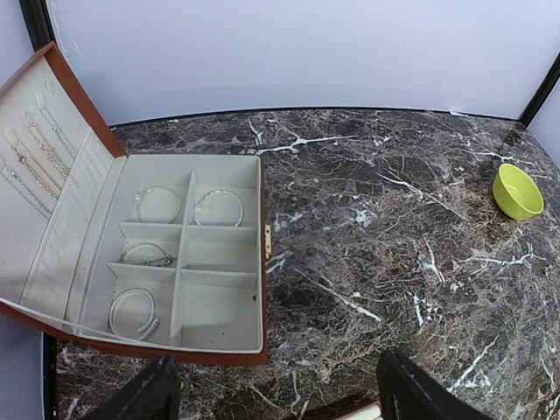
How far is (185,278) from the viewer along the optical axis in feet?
0.985

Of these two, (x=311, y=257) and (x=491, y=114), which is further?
(x=491, y=114)

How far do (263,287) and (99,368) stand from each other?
19.9cm

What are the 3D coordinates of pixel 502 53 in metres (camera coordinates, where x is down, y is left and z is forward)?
(-0.377, -0.550, 0.503)

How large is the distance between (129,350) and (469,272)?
427 millimetres

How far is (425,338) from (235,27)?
19.84 inches

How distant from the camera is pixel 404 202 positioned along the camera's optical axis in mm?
419

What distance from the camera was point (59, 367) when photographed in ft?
0.783

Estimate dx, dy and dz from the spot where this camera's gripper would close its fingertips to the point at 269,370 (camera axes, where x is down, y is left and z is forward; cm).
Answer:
(10.5, 0.5, 17.9)

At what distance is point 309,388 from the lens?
10.34 inches

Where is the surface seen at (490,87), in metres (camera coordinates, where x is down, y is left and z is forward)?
(-0.320, -0.561, 0.588)

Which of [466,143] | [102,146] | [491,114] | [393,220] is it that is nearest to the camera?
[102,146]

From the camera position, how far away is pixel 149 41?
0.386 m

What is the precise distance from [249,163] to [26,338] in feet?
1.146

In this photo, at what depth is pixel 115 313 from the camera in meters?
0.282

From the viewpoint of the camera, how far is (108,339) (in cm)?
21.7

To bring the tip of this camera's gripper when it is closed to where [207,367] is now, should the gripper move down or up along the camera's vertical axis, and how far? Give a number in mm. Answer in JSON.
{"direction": "down", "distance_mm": 102}

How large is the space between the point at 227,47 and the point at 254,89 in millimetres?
98

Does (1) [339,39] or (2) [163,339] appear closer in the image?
(2) [163,339]

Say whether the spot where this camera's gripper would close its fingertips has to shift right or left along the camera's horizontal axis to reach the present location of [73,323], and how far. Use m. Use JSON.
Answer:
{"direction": "left", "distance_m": 0.183}

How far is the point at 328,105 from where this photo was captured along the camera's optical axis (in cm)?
56.8

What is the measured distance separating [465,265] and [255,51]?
1.516 ft

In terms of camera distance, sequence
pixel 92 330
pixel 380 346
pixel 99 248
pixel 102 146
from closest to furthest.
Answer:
pixel 92 330 < pixel 99 248 < pixel 380 346 < pixel 102 146

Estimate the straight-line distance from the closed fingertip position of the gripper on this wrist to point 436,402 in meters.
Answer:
0.053

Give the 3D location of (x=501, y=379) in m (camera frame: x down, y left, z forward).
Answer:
(0.215, -0.293, 0.264)

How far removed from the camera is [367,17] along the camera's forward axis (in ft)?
1.382

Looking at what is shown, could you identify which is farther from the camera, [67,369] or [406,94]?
[406,94]
